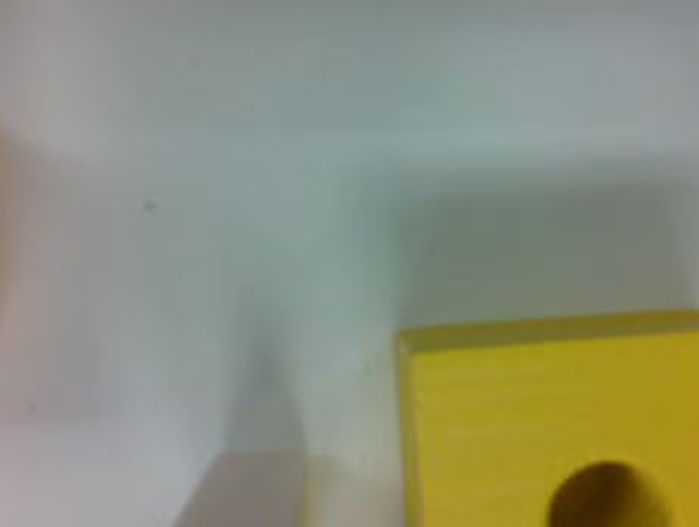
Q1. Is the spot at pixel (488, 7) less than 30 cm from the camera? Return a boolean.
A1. True

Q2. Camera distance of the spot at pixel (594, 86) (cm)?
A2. 15.2 cm.

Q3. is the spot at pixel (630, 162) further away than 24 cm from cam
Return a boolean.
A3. False

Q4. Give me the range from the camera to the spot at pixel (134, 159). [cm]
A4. 15.1 cm.

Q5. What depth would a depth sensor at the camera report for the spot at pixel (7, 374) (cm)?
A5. 15.2 cm.

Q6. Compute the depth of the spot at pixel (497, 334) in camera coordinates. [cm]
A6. 13.6 cm.

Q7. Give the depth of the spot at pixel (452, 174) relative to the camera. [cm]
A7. 15.2 cm.

